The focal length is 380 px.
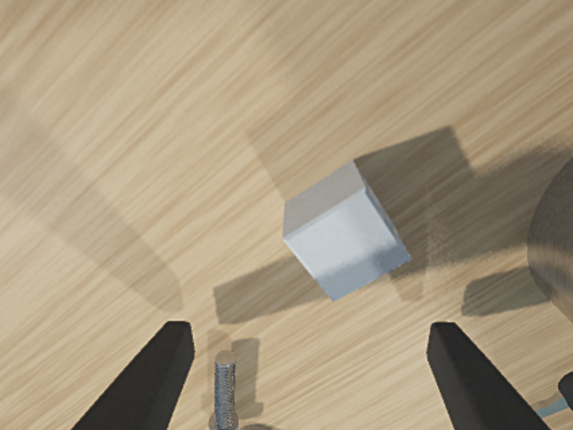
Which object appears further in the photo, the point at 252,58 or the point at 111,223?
the point at 111,223

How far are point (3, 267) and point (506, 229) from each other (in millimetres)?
171

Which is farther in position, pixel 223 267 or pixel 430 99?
pixel 223 267

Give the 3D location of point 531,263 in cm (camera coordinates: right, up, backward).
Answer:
(8.4, -1.7, -12.5)

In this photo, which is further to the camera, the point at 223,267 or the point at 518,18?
the point at 223,267

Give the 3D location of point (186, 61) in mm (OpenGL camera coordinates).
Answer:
(-27, 42, -104)

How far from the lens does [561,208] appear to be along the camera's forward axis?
10.9 centimetres

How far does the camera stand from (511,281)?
0.432 ft

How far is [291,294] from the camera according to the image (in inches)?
5.35

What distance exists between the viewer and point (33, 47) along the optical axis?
104 mm

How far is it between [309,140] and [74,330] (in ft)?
0.37

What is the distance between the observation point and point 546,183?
0.12m

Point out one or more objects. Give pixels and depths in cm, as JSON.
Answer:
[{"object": "cube", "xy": [343, 233], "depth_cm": 9.7}, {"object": "bolt", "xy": [224, 402], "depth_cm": 14.6}]

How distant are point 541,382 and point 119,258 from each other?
6.89 inches

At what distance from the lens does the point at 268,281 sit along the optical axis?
0.438 ft

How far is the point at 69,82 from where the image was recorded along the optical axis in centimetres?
10.7

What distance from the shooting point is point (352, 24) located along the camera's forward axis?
0.10 metres

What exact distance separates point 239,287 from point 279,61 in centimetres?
7.6
